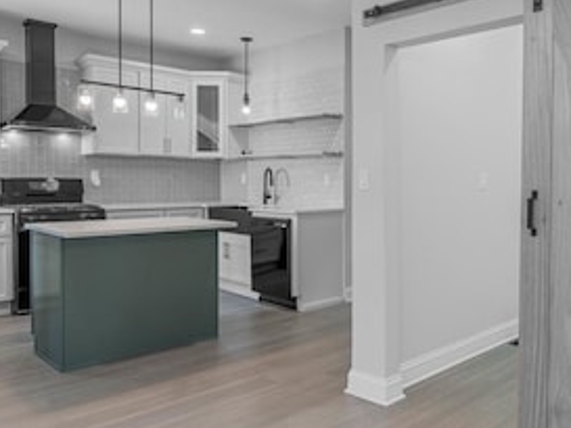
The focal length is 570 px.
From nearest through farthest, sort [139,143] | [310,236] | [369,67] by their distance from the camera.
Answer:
[369,67] < [310,236] < [139,143]

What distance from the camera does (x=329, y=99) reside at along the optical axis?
606 cm

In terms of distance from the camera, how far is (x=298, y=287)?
541 cm

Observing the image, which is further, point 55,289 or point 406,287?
point 55,289

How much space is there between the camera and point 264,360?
4.03 metres

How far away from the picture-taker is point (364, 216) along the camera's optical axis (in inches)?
128

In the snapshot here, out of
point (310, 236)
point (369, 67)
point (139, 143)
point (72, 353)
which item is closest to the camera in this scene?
point (369, 67)

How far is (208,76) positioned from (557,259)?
17.5 feet

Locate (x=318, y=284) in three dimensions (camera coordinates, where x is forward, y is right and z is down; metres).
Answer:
(5.60, 0.36, 0.68)

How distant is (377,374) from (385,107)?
1.50 meters

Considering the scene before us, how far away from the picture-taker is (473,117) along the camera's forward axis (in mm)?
3694

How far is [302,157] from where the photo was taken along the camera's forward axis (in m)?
6.39

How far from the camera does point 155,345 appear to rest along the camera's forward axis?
430 centimetres

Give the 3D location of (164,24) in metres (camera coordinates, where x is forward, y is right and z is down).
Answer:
(5.92, -1.19, -1.94)

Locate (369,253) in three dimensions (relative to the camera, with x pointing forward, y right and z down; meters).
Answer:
(3.24, 0.50, 0.22)

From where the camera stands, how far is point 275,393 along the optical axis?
341 cm

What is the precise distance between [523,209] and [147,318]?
9.27 feet

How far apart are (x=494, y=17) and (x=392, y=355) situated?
6.19ft

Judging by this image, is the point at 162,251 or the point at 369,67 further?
the point at 162,251

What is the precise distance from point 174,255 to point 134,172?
2.78 metres

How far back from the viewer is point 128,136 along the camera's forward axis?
6.46 meters

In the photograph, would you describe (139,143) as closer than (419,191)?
No

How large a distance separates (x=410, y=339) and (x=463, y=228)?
85 centimetres
